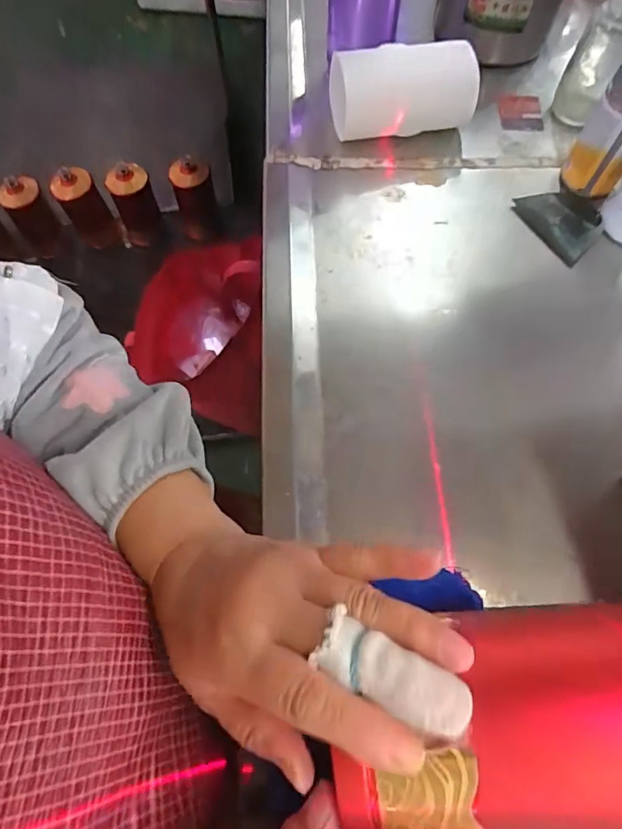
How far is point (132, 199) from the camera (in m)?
1.119
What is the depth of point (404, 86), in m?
0.472
